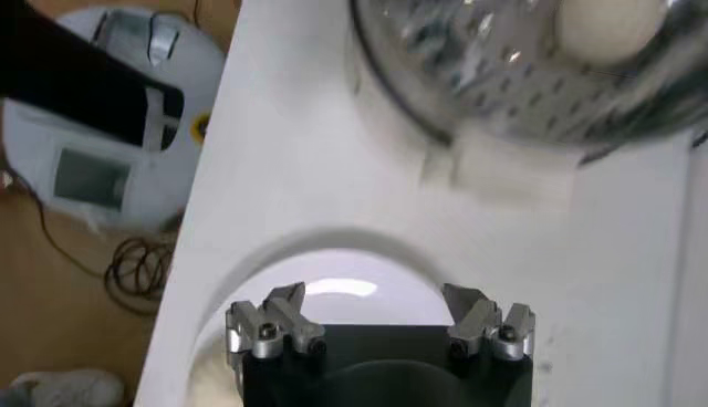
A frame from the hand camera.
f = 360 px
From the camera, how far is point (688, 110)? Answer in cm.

24.1

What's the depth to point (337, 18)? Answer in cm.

44.4

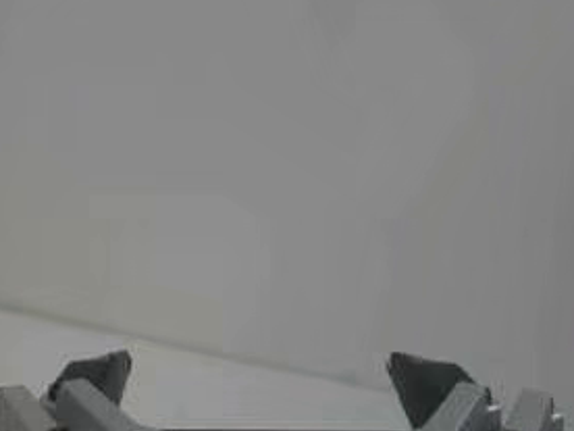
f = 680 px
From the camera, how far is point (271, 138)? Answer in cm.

54.6

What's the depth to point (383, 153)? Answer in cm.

53.5

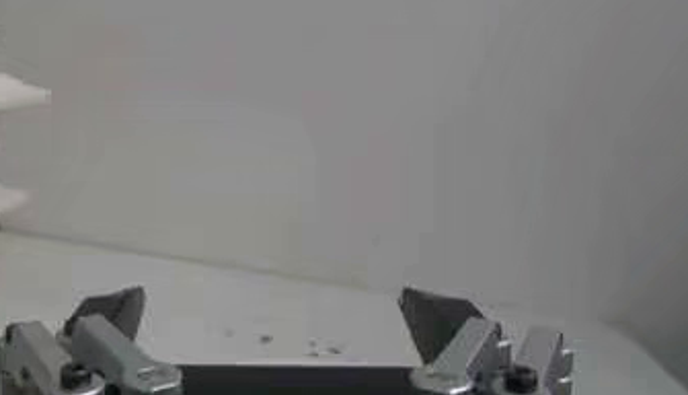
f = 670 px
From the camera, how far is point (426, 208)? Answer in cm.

67.7

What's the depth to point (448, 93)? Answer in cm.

65.0

